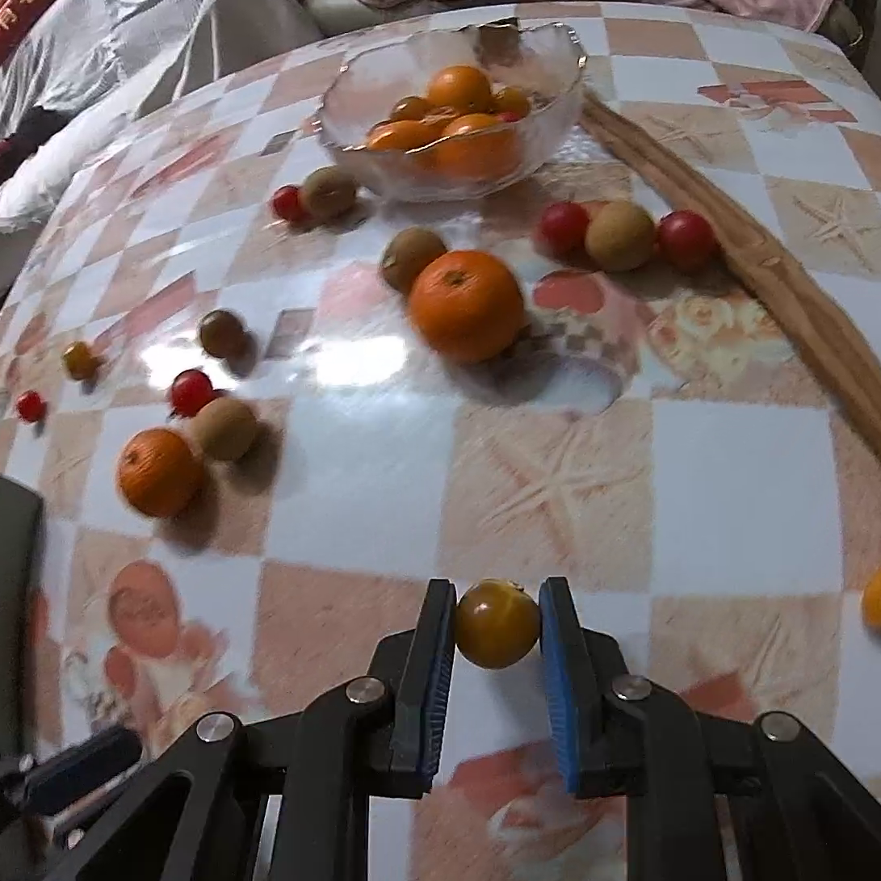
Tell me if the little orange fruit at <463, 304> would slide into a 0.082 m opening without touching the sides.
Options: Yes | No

Yes

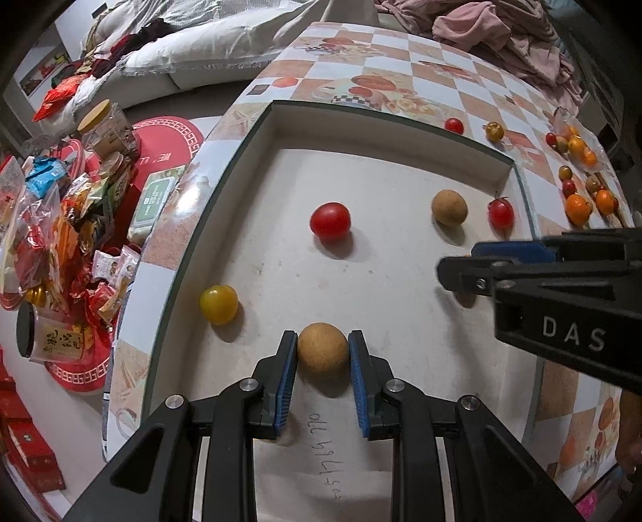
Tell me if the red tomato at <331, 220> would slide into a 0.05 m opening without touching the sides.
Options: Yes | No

Yes

